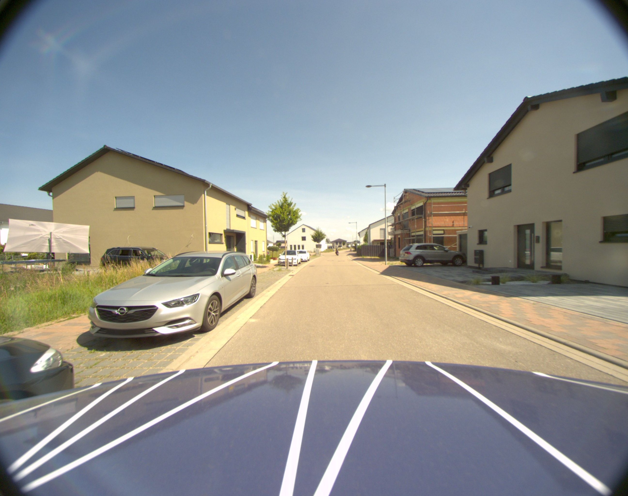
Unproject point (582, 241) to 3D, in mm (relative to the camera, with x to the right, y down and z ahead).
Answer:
(9557, -333, 7898)

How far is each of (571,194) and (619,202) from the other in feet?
4.90

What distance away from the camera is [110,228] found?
16041mm

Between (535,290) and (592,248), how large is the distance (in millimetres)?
2753

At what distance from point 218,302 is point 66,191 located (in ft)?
68.3

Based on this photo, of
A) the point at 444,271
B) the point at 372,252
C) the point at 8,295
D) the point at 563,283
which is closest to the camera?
the point at 563,283

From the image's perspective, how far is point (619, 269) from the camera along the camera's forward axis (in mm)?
6909

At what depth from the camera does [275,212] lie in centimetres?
1647

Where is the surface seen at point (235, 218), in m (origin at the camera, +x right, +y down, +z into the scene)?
(-7.52, -3.00, 20.73)

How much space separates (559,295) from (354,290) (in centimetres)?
595

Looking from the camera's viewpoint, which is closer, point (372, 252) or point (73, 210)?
point (73, 210)

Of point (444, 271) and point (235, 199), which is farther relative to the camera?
point (235, 199)

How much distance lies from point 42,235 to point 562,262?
1051 inches

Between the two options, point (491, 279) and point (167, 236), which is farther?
point (167, 236)

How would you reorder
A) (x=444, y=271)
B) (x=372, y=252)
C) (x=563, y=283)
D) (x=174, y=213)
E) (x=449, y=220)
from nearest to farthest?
(x=563, y=283)
(x=444, y=271)
(x=174, y=213)
(x=449, y=220)
(x=372, y=252)

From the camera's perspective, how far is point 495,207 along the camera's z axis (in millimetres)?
11903

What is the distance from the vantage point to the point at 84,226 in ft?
53.1

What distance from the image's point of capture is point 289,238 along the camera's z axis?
76.5 meters

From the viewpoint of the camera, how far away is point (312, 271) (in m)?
15.9

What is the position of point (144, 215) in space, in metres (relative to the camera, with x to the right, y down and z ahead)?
(-12.25, -2.53, 15.82)

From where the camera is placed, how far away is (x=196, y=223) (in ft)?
51.1

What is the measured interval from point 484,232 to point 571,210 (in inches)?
192

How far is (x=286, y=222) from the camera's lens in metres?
16.5
